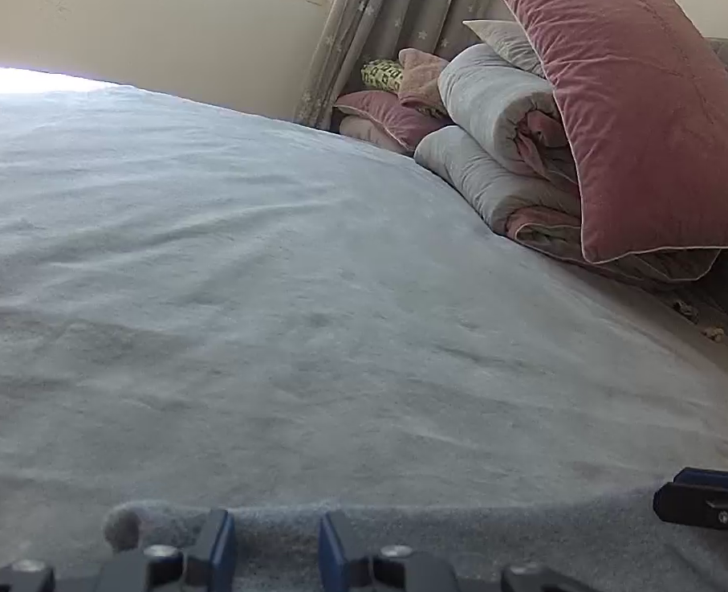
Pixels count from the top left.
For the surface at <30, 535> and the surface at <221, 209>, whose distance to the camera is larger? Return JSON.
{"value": "surface at <221, 209>"}
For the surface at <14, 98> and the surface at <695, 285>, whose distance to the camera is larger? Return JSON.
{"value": "surface at <695, 285>"}
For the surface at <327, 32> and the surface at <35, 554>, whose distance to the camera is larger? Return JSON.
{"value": "surface at <327, 32>"}
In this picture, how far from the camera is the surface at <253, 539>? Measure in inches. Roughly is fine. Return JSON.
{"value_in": 6}
